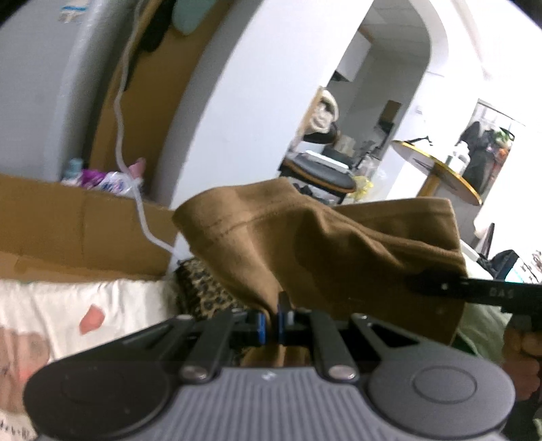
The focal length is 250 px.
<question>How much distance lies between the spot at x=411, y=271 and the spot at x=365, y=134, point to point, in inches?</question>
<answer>131.8 inches</answer>
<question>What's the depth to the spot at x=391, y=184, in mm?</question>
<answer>1888 millimetres</answer>
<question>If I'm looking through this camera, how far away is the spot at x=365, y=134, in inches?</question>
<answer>116.4 inches</answer>
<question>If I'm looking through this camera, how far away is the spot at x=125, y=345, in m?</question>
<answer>0.067 metres</answer>
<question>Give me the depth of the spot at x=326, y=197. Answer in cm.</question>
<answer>100.9 centimetres</answer>
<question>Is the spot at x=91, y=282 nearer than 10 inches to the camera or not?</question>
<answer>no</answer>
